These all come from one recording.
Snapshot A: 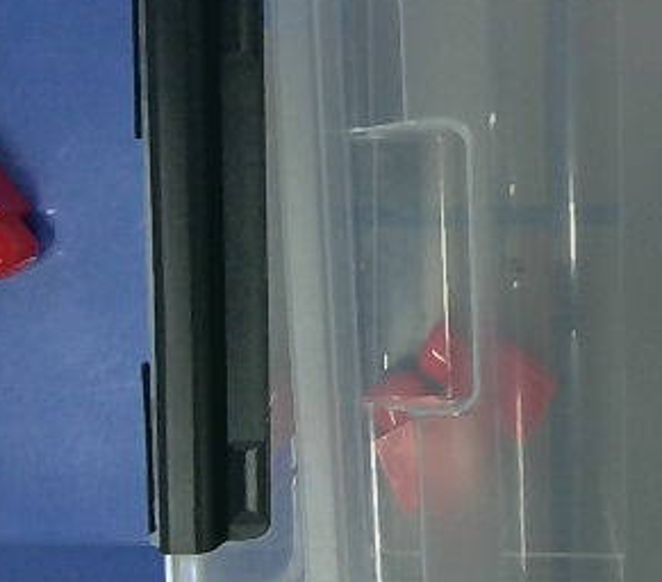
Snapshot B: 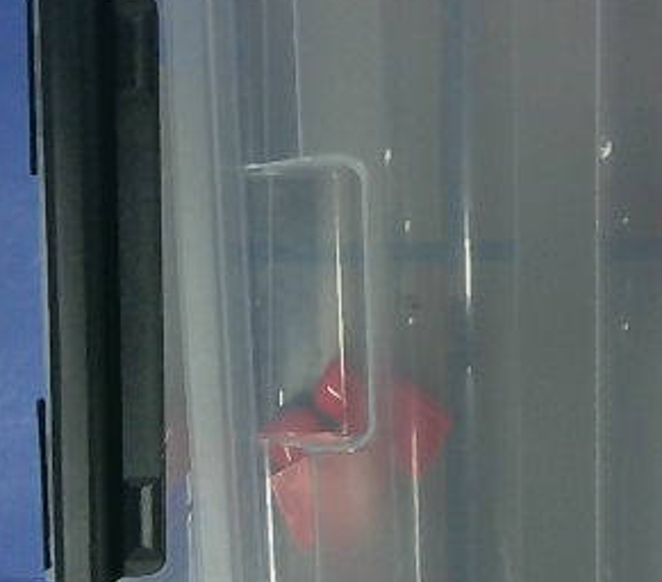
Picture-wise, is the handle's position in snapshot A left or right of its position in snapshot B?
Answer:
Right
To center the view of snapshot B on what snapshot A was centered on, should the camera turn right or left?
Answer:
Left
